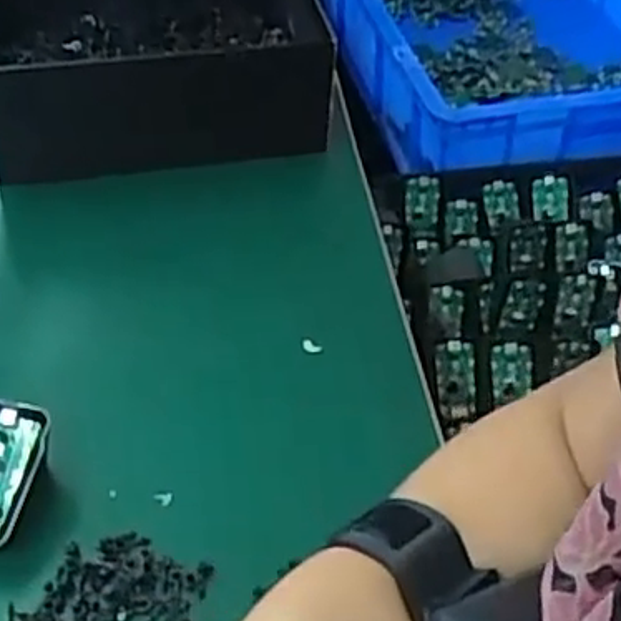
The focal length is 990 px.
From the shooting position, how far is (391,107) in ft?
3.63

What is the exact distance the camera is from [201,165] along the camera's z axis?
0.67 meters

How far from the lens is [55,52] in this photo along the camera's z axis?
27.80 inches

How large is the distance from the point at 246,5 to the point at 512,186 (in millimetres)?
324

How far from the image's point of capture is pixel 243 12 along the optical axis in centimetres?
73.7

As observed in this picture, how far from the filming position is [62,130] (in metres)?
0.63

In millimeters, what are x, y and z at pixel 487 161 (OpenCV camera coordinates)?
(166, -141, 956)

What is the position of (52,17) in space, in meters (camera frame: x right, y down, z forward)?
(-0.191, -0.216, 0.721)

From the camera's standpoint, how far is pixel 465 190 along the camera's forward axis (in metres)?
0.92

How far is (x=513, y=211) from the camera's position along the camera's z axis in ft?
3.08

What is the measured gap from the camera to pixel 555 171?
96.0cm

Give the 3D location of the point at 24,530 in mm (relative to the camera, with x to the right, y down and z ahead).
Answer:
(-134, 103, 449)

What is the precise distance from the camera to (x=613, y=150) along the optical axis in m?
0.96
